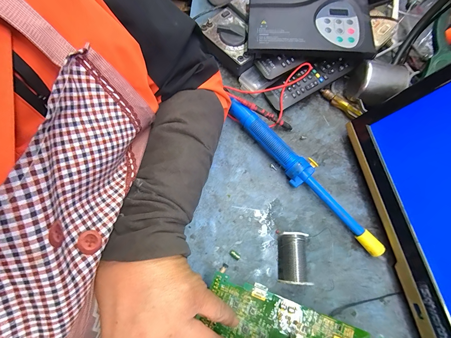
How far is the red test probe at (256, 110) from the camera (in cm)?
36.9
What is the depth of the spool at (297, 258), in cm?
30.4
